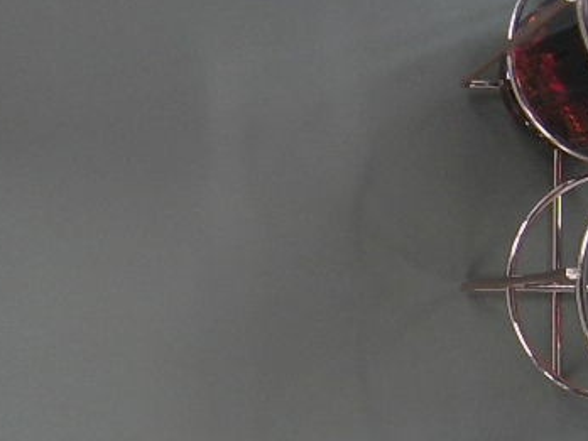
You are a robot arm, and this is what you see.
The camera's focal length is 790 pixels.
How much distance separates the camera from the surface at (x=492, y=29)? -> 37.0 centimetres
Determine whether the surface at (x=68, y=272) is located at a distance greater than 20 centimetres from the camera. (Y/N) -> Y
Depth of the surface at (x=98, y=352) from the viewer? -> 34.1 centimetres
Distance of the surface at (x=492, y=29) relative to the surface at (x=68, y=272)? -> 21.9 centimetres
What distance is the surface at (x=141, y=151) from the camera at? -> 35.1 centimetres
